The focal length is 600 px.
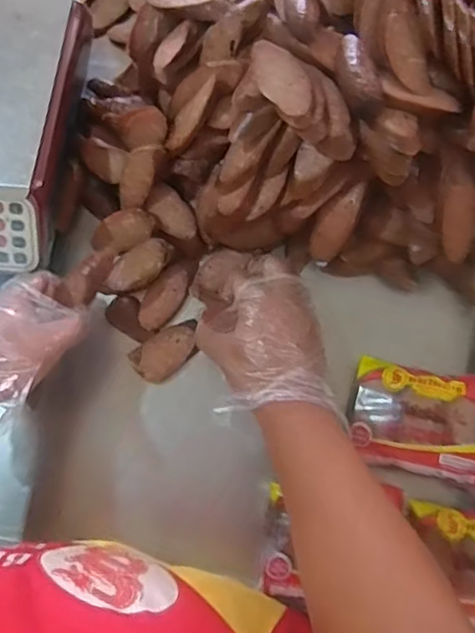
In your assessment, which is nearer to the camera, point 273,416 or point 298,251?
point 273,416

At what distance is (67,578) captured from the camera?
0.381 m

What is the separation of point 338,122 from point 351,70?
0.155 feet

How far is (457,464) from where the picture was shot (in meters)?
0.557

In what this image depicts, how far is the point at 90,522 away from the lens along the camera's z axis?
769 mm

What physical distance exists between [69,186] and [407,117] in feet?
1.225

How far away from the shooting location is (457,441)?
56.2cm

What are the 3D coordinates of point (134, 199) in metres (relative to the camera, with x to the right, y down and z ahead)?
(-0.111, -0.127, 0.634)

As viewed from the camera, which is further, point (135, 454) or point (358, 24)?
point (135, 454)

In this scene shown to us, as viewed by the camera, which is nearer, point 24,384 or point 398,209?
point 24,384

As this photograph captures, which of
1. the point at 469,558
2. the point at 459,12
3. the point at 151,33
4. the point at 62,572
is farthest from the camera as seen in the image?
the point at 151,33

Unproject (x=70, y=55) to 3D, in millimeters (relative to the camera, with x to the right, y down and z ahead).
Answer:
(-189, -295, 648)

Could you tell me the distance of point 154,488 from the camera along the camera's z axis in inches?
24.50

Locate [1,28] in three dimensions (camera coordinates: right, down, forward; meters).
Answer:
(-0.250, -0.305, 0.604)

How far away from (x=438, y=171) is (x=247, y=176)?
0.181 m

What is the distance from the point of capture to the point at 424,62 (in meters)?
0.517

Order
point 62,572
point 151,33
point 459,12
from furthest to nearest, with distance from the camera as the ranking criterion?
point 151,33 > point 459,12 > point 62,572

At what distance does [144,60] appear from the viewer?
632 millimetres

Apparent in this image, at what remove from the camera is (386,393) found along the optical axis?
58.6cm

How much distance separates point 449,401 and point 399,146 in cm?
24.2

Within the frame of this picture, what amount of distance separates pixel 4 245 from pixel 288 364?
316 millimetres

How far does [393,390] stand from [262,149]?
264 millimetres

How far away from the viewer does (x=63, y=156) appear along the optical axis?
64.5cm
